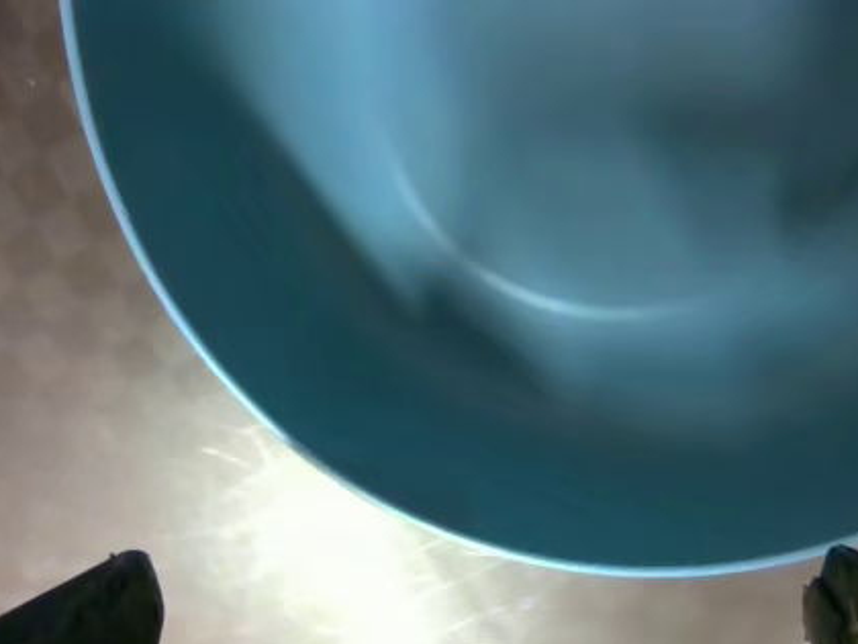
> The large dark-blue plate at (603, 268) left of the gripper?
No
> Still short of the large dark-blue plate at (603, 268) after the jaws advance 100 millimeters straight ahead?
No
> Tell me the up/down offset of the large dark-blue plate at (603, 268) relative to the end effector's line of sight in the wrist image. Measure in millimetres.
25 up
